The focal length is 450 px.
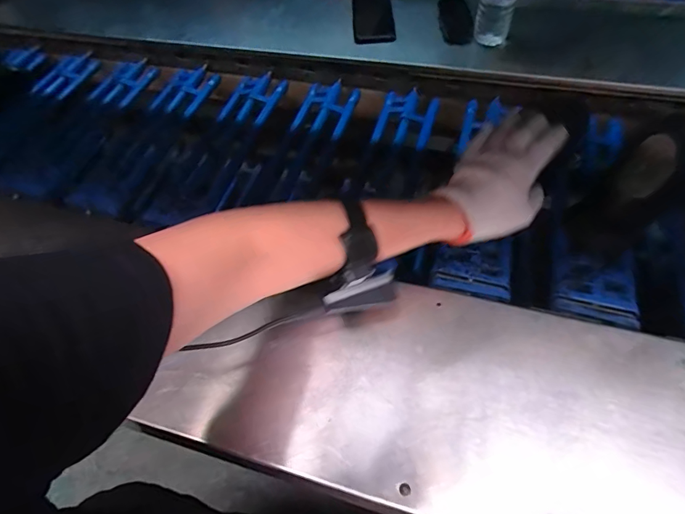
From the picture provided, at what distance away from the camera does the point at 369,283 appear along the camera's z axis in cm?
43.2

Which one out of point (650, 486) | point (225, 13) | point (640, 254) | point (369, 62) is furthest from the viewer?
point (225, 13)

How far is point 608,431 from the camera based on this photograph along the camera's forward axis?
16.70 inches

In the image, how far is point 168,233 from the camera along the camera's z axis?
1.094 feet

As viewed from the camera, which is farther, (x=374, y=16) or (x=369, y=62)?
(x=374, y=16)

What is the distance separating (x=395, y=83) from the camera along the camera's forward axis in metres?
0.828

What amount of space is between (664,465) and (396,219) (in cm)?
31.6

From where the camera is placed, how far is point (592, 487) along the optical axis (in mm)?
401

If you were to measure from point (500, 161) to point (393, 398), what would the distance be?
268mm

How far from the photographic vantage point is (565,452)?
0.418 m

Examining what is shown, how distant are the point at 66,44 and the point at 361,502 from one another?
1.067m

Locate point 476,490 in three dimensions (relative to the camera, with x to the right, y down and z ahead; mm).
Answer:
(117, 205, 407)

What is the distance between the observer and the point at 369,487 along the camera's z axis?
414 mm

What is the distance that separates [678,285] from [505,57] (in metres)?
0.495

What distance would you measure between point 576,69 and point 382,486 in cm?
69.8

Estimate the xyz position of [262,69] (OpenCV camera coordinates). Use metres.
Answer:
(-0.157, -0.366, 0.862)

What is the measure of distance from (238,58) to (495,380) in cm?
75.0

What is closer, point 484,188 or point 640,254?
point 484,188

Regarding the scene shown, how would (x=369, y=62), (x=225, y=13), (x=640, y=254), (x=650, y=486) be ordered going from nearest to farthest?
(x=650, y=486)
(x=640, y=254)
(x=369, y=62)
(x=225, y=13)

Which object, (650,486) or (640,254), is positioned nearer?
(650,486)

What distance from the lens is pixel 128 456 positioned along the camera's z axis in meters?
1.122

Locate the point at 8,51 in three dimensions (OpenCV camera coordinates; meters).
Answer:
(-0.724, -0.446, 0.938)

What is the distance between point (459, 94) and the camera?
2.644 ft
